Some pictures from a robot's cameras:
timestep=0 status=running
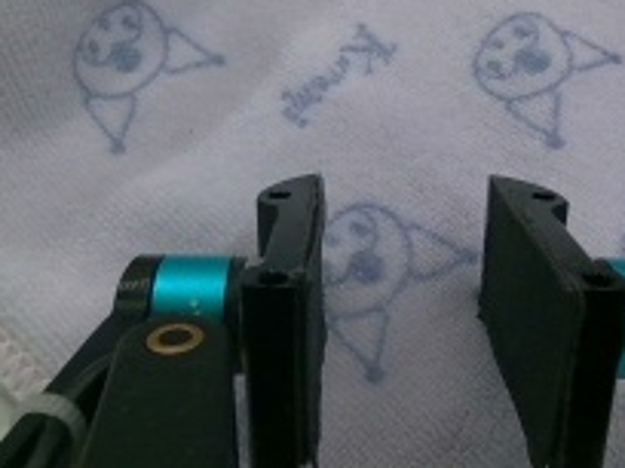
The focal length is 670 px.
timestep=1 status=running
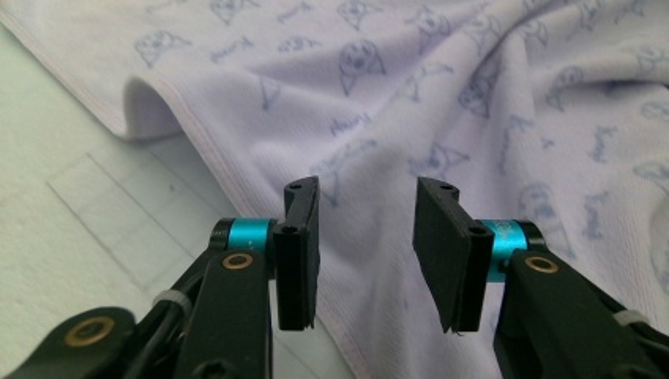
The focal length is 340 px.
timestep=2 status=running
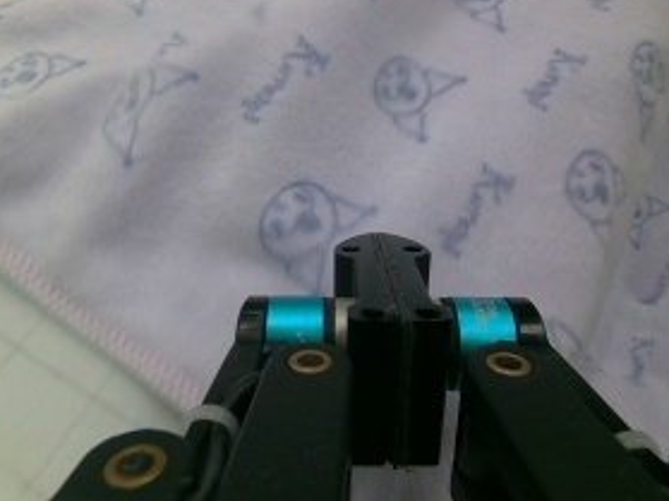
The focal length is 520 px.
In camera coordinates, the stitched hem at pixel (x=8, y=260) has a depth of 13cm.
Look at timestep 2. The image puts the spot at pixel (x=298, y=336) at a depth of 9cm.
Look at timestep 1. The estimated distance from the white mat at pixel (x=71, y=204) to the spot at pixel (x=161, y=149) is 4cm.
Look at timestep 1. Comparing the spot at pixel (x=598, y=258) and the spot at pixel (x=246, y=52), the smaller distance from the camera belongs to the spot at pixel (x=598, y=258).
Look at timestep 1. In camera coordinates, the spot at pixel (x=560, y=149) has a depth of 17cm.
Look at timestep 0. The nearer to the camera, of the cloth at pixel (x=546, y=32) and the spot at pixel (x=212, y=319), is the spot at pixel (x=212, y=319).
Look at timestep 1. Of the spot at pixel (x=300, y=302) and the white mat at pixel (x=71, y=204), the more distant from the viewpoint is the white mat at pixel (x=71, y=204).
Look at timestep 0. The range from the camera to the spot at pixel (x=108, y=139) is 10cm.
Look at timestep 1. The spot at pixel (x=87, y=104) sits 17cm from the camera.
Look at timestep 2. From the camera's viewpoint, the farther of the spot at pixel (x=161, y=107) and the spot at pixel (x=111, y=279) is the spot at pixel (x=161, y=107).
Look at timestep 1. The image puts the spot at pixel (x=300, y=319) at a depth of 7cm.
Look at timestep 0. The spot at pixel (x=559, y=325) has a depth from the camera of 7cm.
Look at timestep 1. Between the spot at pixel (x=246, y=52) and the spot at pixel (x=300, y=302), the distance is 16cm.
